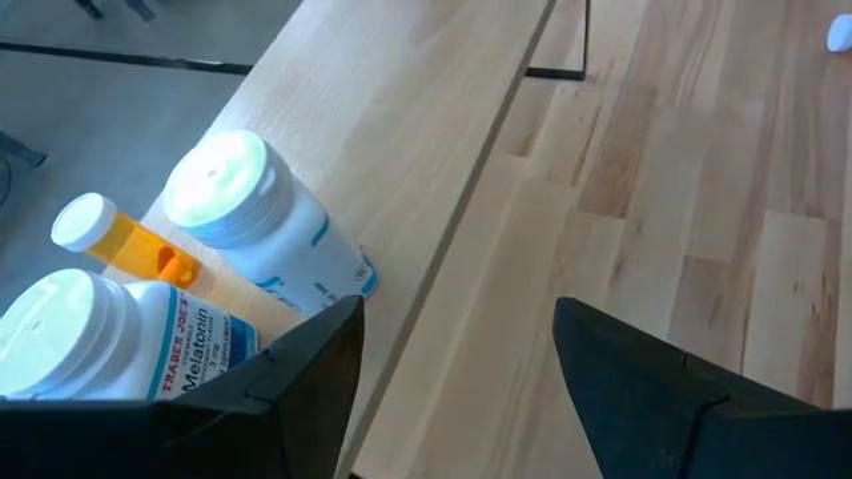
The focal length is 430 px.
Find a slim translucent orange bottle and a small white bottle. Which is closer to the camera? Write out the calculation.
Slim translucent orange bottle: at (96, 230), depth ~ 18.4 cm
Small white bottle: at (237, 201), depth ~ 13.1 cm
Depths: 13.1 < 18.4
Answer: small white bottle
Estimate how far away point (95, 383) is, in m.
0.129
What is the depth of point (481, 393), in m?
0.305
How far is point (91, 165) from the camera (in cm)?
214.1
